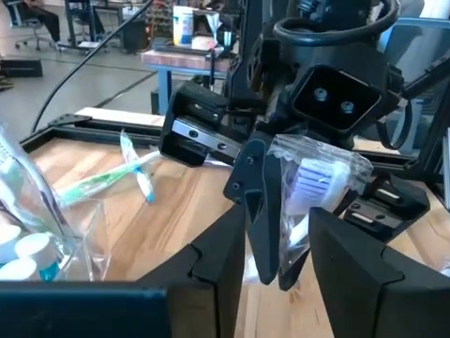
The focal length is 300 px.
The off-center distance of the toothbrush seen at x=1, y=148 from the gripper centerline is 0.17 meters left.
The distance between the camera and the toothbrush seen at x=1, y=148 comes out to 0.20 meters.
